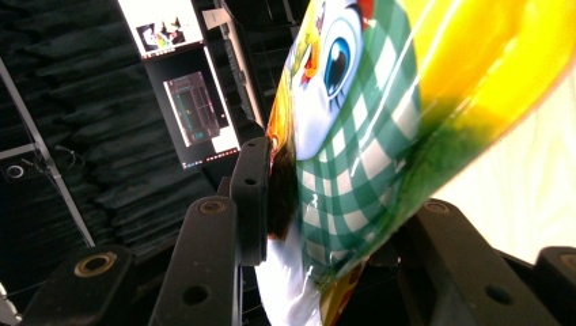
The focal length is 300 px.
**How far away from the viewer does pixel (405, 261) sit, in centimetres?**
~8 centimetres

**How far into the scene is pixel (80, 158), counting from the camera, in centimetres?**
~196 centimetres

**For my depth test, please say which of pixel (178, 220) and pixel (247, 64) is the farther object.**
pixel (178, 220)

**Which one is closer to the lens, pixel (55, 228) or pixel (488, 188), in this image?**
pixel (488, 188)

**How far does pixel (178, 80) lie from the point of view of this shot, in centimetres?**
~160 centimetres

